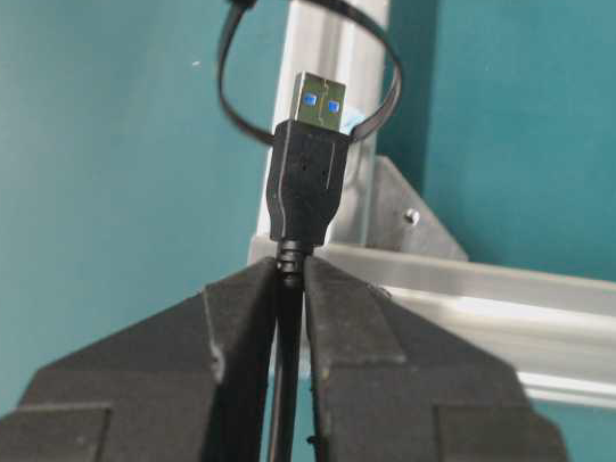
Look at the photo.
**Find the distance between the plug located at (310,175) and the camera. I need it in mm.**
160 mm

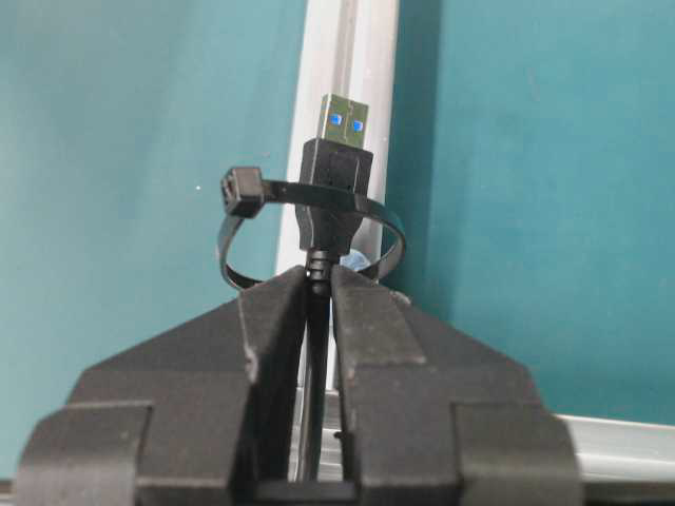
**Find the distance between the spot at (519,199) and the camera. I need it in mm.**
238 mm

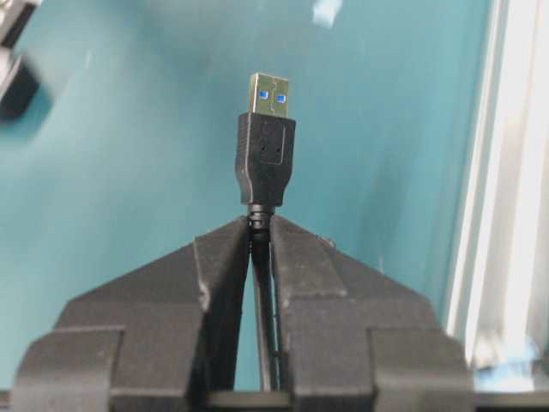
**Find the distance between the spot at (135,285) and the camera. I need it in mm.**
87 mm

